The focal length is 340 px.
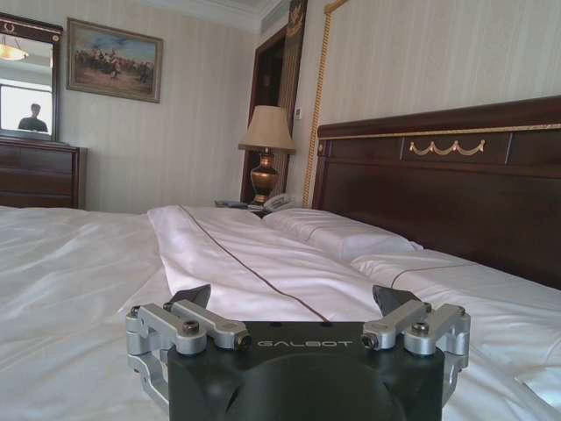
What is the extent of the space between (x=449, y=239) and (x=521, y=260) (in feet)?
0.86

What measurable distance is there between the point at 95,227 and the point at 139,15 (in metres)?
2.80

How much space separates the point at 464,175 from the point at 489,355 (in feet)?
2.47

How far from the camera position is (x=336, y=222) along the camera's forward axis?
1.58m

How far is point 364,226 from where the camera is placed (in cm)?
153.8

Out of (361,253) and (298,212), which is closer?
(361,253)

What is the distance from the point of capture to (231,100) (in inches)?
141.98

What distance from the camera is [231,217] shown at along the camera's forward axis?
1.39 m

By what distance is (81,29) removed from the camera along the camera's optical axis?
118.09 inches

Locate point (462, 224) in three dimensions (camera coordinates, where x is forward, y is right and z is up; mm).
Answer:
(1204, 658, -37)

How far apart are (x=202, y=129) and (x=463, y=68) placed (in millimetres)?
2723

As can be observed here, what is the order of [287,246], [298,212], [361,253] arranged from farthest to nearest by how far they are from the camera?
1. [298,212]
2. [361,253]
3. [287,246]

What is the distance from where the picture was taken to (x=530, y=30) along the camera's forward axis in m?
1.06

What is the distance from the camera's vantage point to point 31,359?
1.519 feet

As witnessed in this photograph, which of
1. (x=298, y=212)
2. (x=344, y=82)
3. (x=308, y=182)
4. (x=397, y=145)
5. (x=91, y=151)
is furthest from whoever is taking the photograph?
(x=91, y=151)

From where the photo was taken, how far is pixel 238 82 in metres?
3.60

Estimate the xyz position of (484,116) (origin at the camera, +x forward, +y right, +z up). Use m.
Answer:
(1.122, 0.688, 0.322)

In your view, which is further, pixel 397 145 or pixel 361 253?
pixel 397 145

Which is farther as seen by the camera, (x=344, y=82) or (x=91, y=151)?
(x=91, y=151)

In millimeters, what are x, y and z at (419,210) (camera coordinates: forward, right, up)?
(1385, 581, 15)

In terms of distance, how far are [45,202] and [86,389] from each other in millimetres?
2833

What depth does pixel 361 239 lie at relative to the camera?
1308 mm

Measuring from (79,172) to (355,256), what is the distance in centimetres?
250.4
